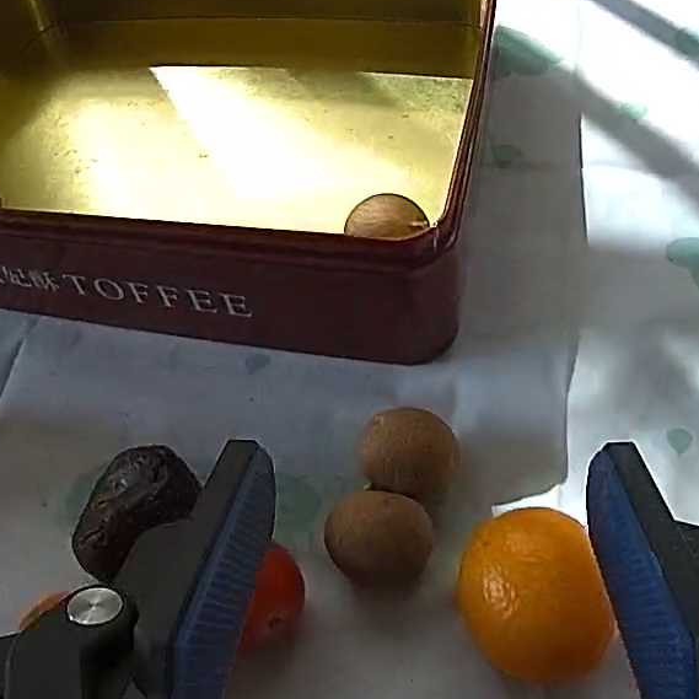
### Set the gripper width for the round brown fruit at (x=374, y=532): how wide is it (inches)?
1.0 inches

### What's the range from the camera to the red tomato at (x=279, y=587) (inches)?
6.1 inches

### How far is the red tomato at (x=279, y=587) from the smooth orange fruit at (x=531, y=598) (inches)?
2.2 inches

